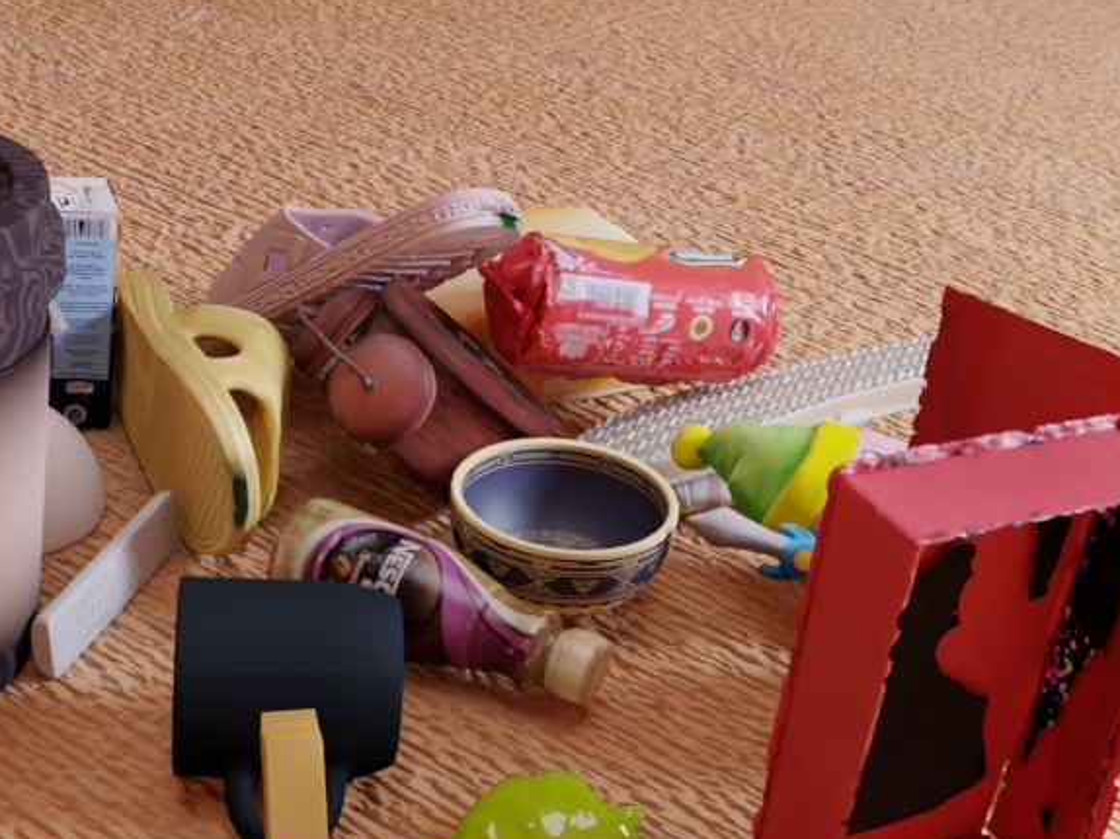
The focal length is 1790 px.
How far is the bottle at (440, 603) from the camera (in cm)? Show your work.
Endpoints: (288, 521), (592, 699)
Physical span ≈ 16.6 cm
Span in pixels = √((592 - 288)² + (699 - 521)²) = 352 px
Depth = focal length · physical span / span in pixels = 1790 · 16.6 / 352 = 84.4 cm
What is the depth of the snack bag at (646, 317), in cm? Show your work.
Endpoints: (483, 296), (778, 327)
Physical span ≈ 16.9 cm
Span in pixels = √((778 - 483)² + (327 - 296)²) = 297 px
Depth = focal length · physical span / span in pixels = 1790 · 16.9 / 297 = 101.9 cm
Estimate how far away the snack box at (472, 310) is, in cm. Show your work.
Endpoints: (427, 293), (644, 387)
Physical span ≈ 14.8 cm
Span in pixels = √((644 - 427)² + (387 - 293)²) = 236 px
Depth = focal length · physical span / span in pixels = 1790 · 14.8 / 236 = 112.3 cm
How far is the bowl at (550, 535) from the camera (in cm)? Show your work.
Endpoints: (449, 513), (680, 514)
Physical span ≈ 11.6 cm
Span in pixels = √((680 - 449)² + (514 - 513)²) = 231 px
Depth = focal length · physical span / span in pixels = 1790 · 11.6 / 231 = 89.9 cm
